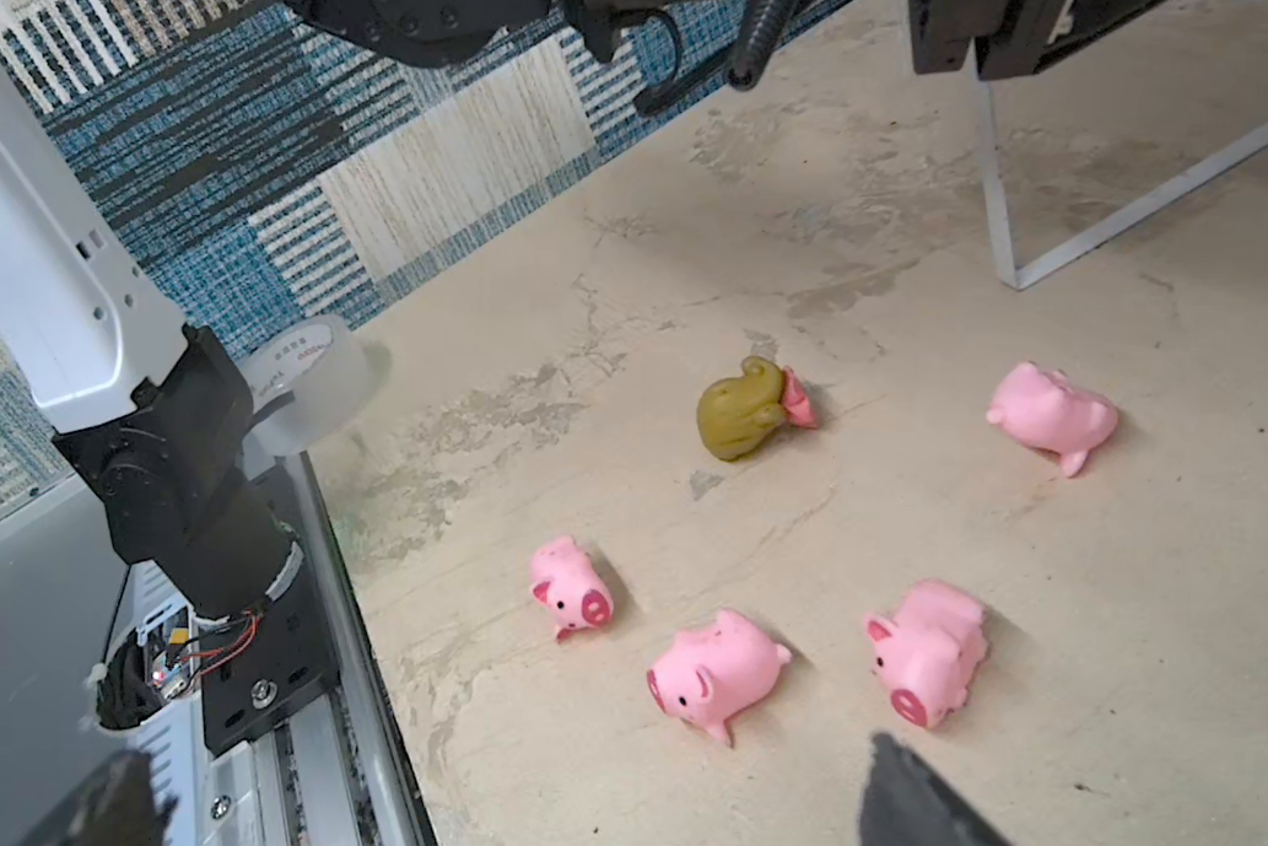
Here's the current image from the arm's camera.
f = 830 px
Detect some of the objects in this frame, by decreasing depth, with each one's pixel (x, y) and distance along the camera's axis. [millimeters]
olive green toy: [734, 415], 390 mm
pink pig toy: [566, 582], 355 mm
pink pig toy: [1040, 409], 312 mm
pink pig toy: [707, 677], 293 mm
pink pig toy: [927, 655], 266 mm

